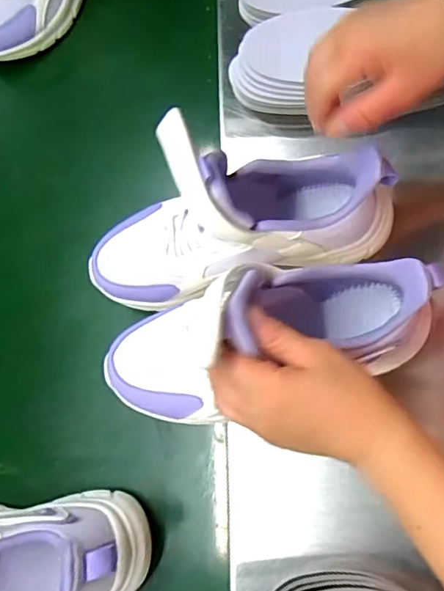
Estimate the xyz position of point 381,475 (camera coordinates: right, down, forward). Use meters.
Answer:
(0.085, 0.095, 0.281)

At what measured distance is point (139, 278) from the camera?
42.5 centimetres

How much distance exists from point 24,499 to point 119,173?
319mm

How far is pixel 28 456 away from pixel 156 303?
18.2 centimetres

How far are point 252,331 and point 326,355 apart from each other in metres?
0.04

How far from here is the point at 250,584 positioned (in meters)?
0.42

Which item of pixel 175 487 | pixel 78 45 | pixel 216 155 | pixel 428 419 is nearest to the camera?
pixel 216 155

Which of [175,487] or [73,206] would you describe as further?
[73,206]

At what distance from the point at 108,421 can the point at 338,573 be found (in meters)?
0.23

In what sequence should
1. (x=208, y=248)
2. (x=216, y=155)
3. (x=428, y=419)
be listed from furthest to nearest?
(x=428, y=419) → (x=208, y=248) → (x=216, y=155)

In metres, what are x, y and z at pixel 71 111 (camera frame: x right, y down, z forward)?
(-0.165, -0.206, 0.587)

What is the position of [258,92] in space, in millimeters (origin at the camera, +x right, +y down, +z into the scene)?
(34, -185, 461)

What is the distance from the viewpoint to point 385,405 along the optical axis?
289mm

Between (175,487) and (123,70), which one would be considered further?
(123,70)

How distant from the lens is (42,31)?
1.914ft

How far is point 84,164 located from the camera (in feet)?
1.89

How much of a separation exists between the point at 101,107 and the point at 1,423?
0.34 m

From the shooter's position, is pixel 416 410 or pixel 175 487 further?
pixel 416 410

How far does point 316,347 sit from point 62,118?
0.43 metres

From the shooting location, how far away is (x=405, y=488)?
273 mm

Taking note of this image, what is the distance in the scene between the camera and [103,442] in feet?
1.59

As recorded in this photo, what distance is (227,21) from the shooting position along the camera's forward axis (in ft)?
1.72

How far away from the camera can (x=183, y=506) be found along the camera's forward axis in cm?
47.3
